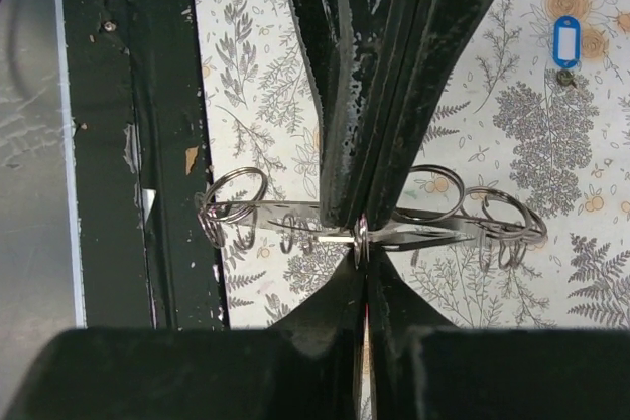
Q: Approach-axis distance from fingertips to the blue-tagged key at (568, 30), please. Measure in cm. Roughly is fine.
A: About 28 centimetres
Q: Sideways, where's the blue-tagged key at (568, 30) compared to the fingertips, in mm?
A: Right by 176 millimetres
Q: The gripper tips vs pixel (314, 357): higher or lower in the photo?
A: Higher
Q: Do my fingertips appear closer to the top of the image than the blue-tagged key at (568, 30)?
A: No
